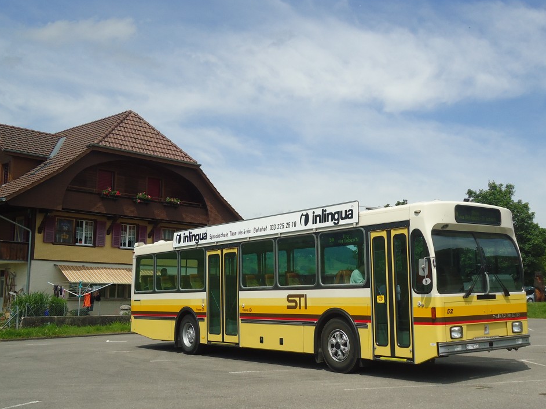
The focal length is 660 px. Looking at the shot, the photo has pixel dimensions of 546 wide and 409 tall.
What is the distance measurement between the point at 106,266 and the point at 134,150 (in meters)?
6.88

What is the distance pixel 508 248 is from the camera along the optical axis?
11512 mm

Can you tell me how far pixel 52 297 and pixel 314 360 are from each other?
20.5 metres

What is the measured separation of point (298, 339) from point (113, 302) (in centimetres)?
2779

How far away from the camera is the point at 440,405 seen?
822 centimetres

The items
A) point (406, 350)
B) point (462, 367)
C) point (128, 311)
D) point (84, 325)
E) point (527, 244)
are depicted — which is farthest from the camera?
point (527, 244)

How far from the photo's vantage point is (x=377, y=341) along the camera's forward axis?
36.2 ft

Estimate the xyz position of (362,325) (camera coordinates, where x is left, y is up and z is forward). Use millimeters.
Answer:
(-1567, -2113, 11338)

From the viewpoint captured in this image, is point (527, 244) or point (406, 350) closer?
point (406, 350)

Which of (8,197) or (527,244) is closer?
(8,197)

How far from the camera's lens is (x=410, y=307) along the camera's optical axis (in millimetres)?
10539

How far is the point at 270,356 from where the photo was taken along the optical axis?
1599 cm

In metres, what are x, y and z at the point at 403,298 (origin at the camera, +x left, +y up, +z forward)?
(-2.15, -1.55, 10.70)

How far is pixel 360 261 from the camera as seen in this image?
1164cm

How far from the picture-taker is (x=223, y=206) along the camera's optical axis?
4401 centimetres

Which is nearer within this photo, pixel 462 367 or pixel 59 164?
pixel 462 367

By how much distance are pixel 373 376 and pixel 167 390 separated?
359 centimetres

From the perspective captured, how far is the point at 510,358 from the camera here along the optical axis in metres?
13.5

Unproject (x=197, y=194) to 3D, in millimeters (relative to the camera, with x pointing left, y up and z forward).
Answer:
(4935, 674, 43422)

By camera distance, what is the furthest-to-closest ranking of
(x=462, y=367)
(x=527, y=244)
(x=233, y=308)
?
1. (x=527, y=244)
2. (x=233, y=308)
3. (x=462, y=367)

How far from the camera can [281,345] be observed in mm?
13363

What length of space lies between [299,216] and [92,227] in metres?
26.8

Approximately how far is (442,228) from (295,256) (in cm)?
355
